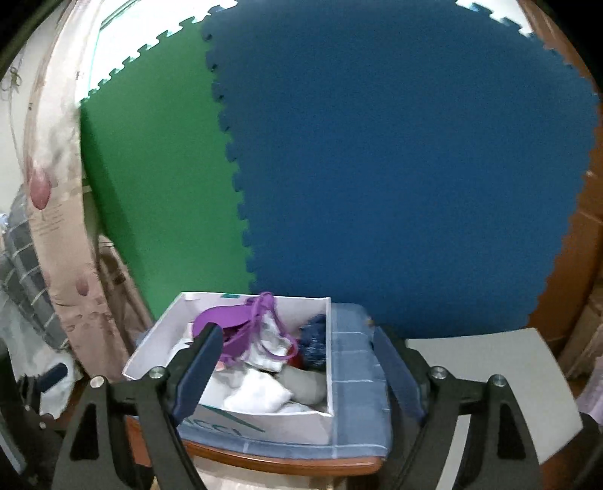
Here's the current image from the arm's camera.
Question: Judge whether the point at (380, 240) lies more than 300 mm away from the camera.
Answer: Yes

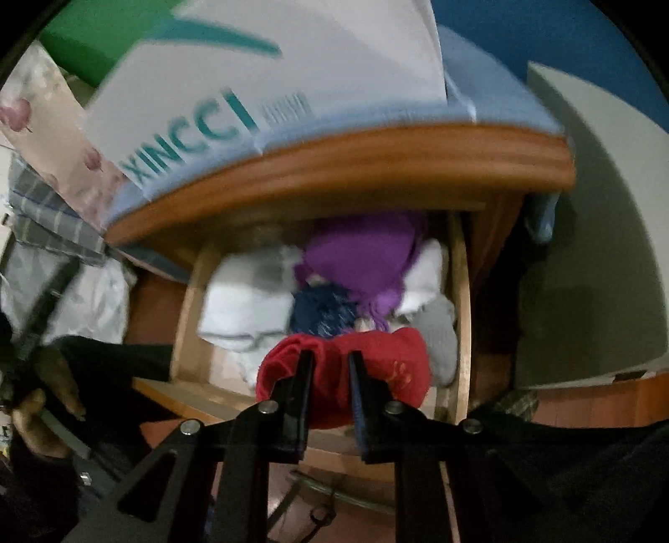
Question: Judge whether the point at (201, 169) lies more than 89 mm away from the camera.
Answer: Yes

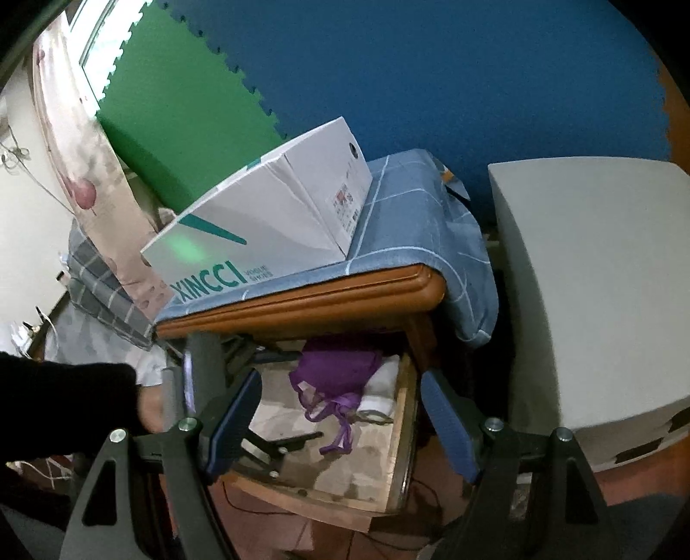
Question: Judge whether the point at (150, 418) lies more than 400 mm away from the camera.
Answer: No

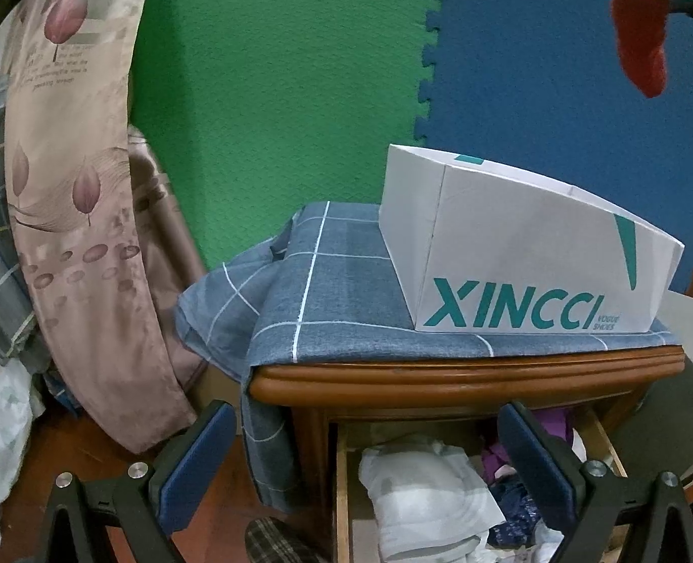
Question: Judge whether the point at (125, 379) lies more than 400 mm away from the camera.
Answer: Yes

